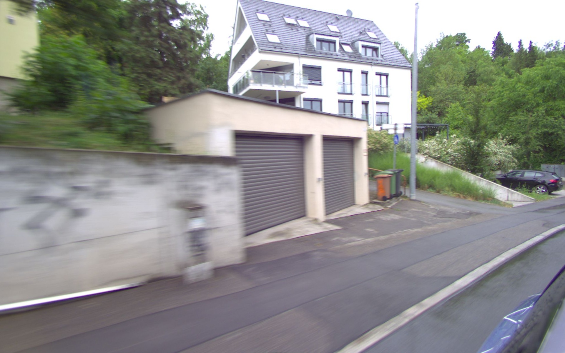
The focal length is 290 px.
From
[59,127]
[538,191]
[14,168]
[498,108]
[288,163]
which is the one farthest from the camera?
[498,108]

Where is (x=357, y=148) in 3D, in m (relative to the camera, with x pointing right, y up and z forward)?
(2.76, 0.85, 10.30)

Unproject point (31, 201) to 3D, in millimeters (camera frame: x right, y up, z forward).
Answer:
(-2432, -267, 2880)

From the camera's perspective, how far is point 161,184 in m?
3.68

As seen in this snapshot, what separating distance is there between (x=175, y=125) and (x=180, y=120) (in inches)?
7.4

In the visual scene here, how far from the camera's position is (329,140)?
349 inches

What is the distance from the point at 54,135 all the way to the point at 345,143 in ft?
25.6

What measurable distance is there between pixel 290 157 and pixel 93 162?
185 inches

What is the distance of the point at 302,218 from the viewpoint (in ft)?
24.6

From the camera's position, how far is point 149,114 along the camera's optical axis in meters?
6.21

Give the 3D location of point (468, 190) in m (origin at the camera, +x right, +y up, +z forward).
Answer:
(8.92, -0.78, 13.77)

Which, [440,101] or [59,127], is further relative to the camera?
[440,101]

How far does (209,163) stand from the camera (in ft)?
13.3

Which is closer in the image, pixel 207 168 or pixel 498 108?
pixel 207 168

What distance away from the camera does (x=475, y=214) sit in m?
9.81

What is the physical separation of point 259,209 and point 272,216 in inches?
19.4

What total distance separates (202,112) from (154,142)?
165 cm

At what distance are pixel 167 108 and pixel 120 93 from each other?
1.67m

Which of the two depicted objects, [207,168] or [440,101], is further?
[440,101]

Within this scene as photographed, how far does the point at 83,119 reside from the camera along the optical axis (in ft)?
20.3

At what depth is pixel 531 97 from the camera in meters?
28.7

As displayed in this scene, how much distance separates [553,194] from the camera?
56.5 ft

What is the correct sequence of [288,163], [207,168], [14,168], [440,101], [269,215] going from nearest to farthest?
[14,168], [207,168], [269,215], [288,163], [440,101]
